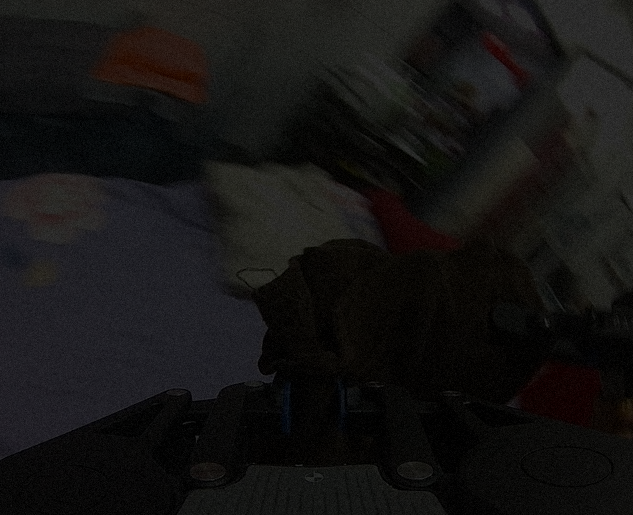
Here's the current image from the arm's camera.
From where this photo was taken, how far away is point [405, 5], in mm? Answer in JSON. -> {"estimate_mm": 1248}
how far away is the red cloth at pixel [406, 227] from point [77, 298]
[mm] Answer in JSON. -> {"estimate_mm": 584}
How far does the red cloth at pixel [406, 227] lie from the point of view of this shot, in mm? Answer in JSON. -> {"estimate_mm": 687}
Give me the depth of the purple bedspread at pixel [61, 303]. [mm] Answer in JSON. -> {"estimate_mm": 323}
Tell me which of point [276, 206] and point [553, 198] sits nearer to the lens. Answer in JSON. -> {"estimate": "point [276, 206]"}
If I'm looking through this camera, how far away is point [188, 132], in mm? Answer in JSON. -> {"estimate_mm": 795}
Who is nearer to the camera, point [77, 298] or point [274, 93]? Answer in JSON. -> {"estimate": "point [77, 298]"}
